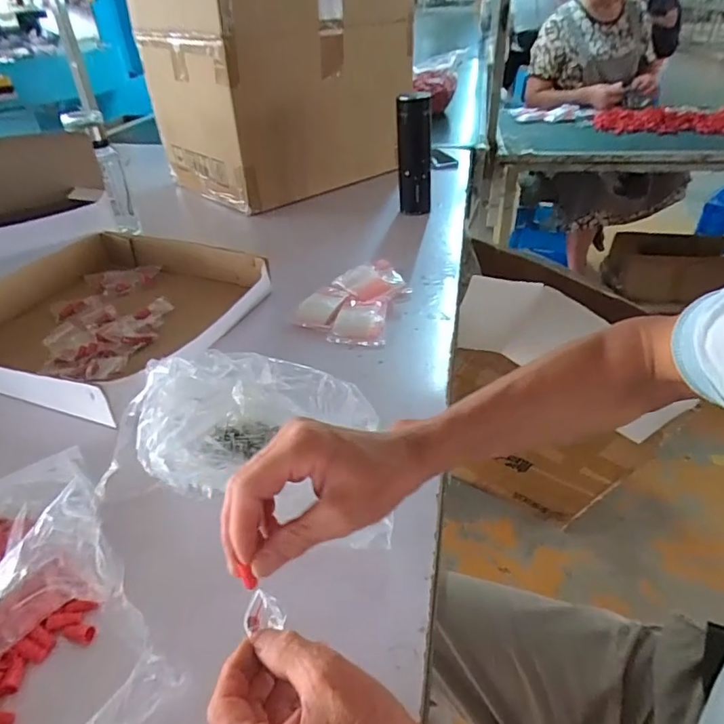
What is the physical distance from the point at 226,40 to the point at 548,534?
1333 millimetres

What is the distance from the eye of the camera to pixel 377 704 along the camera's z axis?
0.269 m

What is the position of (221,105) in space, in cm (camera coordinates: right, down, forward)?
(-28.8, -52.6, 102.7)

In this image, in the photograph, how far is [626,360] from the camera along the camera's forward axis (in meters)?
0.410

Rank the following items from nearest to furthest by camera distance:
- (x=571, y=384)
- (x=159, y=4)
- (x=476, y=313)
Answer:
(x=571, y=384)
(x=476, y=313)
(x=159, y=4)

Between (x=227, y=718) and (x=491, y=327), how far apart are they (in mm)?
782

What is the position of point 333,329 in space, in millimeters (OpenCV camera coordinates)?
(-40, -44, 687)

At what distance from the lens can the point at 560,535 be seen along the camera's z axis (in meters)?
1.300

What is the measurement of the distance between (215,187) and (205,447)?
867 mm

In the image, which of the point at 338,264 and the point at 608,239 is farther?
the point at 608,239

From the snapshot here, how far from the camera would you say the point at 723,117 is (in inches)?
67.20

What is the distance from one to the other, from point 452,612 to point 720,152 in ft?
5.393

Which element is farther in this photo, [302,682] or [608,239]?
[608,239]

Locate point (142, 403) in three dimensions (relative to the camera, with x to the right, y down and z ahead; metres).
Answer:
(-0.219, 0.041, 0.499)

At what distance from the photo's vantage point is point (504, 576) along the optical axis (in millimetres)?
1220

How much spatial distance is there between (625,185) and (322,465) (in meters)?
2.130

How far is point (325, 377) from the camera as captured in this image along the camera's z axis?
533 mm

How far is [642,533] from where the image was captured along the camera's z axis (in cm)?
130.7

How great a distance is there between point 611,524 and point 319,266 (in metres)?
1.042

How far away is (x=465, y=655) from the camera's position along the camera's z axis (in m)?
0.472

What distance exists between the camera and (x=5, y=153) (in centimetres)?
90.4

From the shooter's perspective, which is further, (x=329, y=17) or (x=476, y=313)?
(x=329, y=17)

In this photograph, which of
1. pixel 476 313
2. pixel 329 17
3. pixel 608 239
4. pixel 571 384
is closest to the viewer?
pixel 571 384
